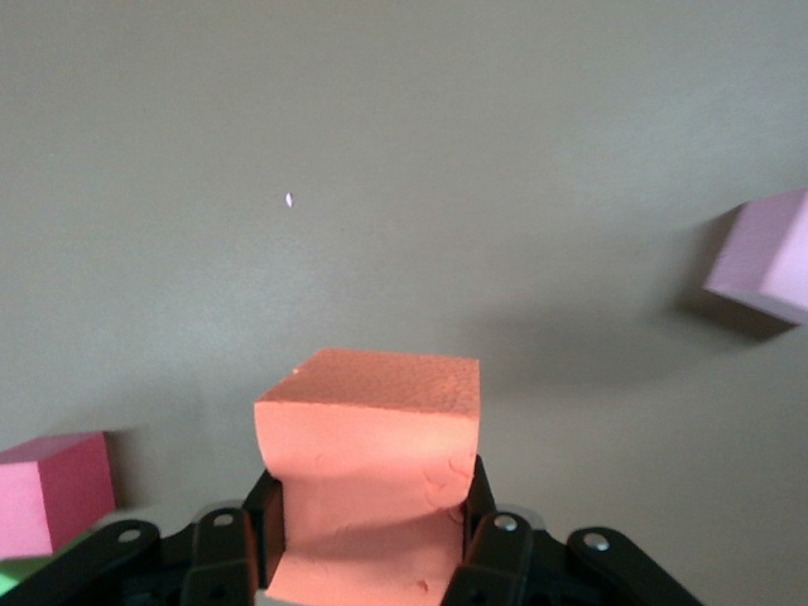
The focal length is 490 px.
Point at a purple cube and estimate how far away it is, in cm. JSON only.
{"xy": [761, 265], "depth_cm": 26.1}
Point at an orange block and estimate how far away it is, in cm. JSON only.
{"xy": [369, 432], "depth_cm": 12.7}
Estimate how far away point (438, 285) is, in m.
0.33
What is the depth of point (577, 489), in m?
0.33
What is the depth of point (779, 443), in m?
0.31
